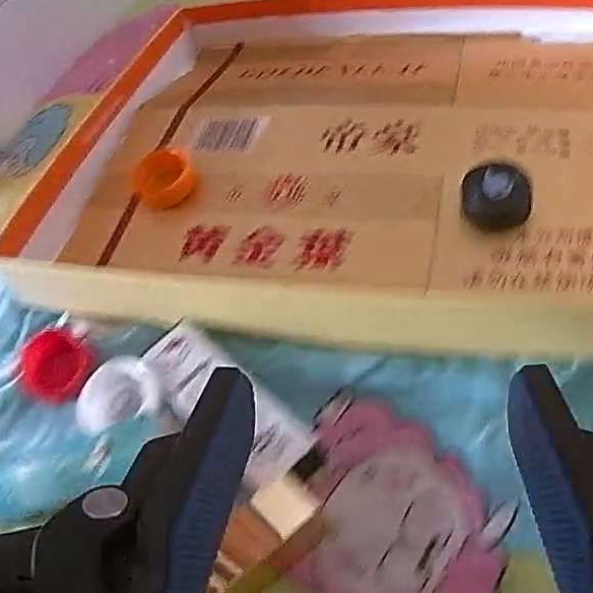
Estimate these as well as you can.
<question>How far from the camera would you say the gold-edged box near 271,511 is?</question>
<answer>approximately 0.162 meters</answer>
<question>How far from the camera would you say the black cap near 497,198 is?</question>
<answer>approximately 0.244 meters</answer>
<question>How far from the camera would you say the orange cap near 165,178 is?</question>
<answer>approximately 0.291 meters</answer>
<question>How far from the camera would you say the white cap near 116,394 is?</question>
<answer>approximately 0.205 meters</answer>
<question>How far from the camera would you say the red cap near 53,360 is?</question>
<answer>approximately 0.223 meters</answer>
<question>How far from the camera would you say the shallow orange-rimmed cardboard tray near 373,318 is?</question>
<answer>approximately 0.202 meters</answer>
